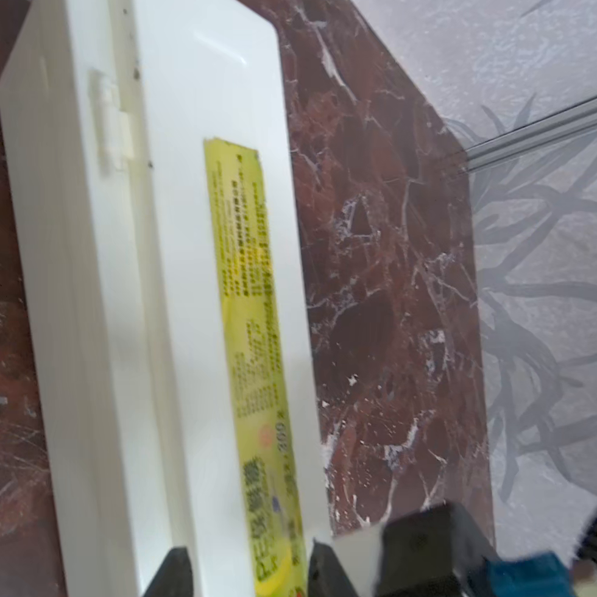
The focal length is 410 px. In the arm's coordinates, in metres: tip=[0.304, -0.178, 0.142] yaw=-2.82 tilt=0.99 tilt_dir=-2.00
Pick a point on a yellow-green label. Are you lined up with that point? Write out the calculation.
Yellow-green label: at (253, 326)
Going straight down, the gripper lands at: (125, 523)
Gap right in the picture ≈ 0.040 m
Gap up in the picture ≈ 0.066 m
Picture right, in the arm's axes = (cos(yaw), sin(yaw)) = (cos(-2.82), sin(-2.82)) = (-0.949, -0.316)
Picture up, in the arm's axes = (-sin(yaw), cos(yaw)) = (0.316, -0.949)
Move = gap right × picture right + gap up × picture up = 0.040 × (-0.949, -0.316) + 0.066 × (0.316, -0.949) = (-0.017, -0.075) m
New position = tip + move = (0.304, -0.178) + (-0.017, -0.075) = (0.287, -0.253) m
Length of the move = √((-0.017)² + (-0.075)²) = 0.077 m
Lined up (within 0.02 m)? 0.077 ≥ 0.02, so no
